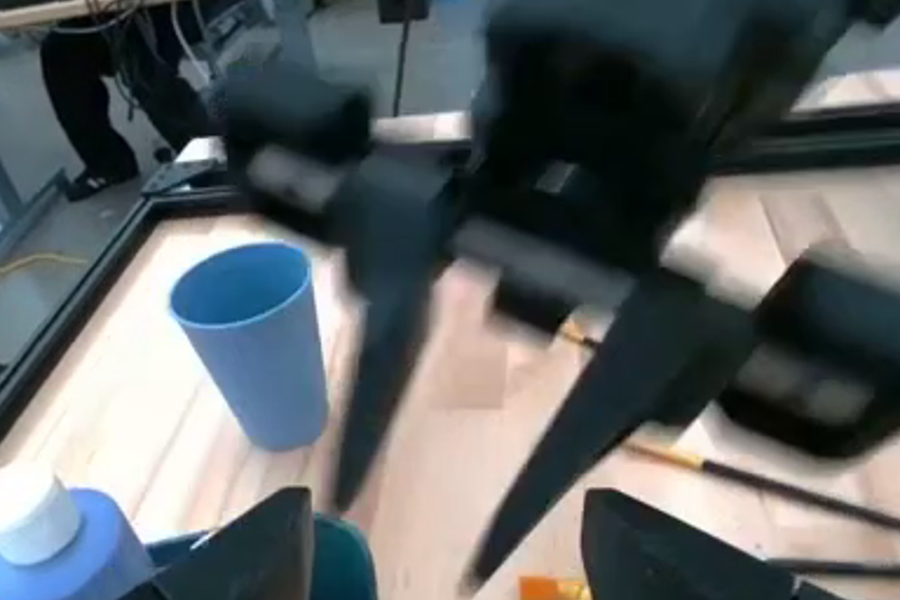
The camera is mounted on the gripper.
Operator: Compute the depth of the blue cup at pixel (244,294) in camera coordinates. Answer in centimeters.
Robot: 45 cm
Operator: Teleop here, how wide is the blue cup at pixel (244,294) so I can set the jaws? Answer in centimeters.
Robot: 7 cm
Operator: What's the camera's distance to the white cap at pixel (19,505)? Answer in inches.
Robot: 9 in
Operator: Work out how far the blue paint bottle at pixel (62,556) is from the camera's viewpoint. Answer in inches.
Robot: 9 in
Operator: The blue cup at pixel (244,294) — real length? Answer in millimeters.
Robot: 120 mm
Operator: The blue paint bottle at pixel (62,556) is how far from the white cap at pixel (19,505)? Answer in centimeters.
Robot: 2 cm
